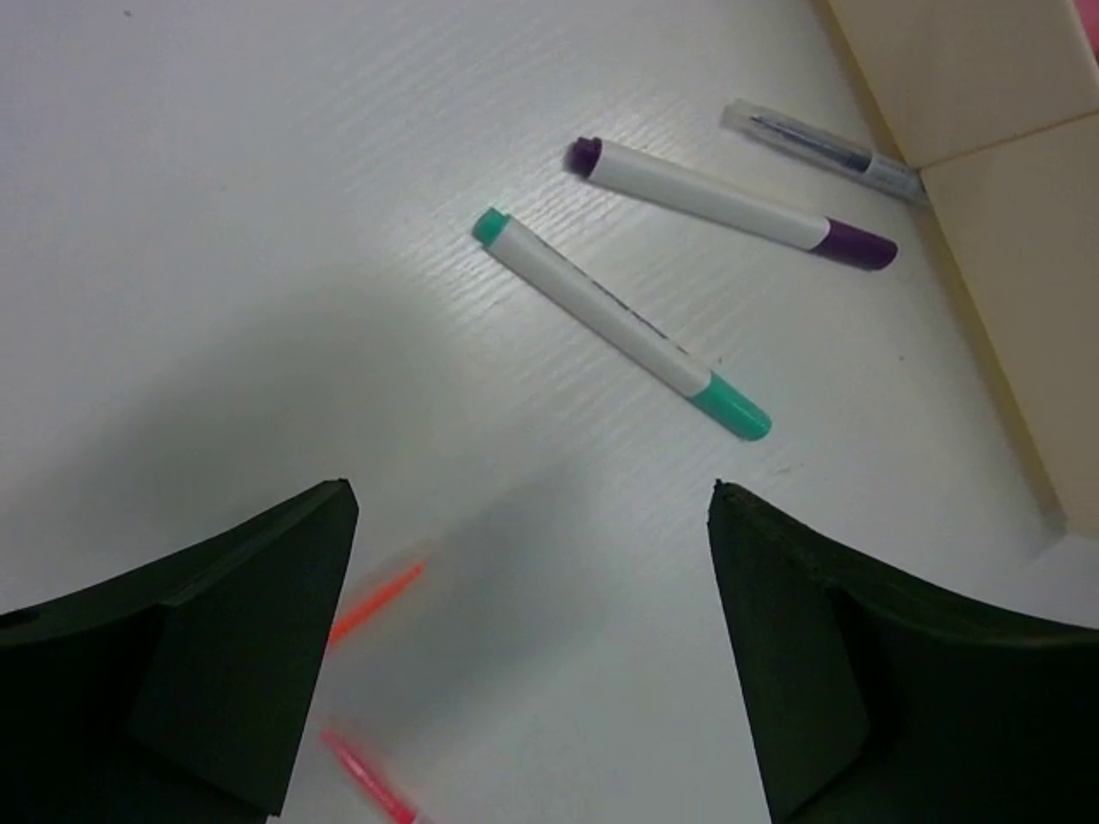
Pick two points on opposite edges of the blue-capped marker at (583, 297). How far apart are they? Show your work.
True size: about 12.3 cm
Endpoints: (479, 219), (765, 433)
Size in the image = sqrt((765 - 479)^2 + (433 - 219)^2) = 357 px
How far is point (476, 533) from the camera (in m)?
0.23
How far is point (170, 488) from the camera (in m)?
0.20
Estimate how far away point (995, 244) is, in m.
0.23
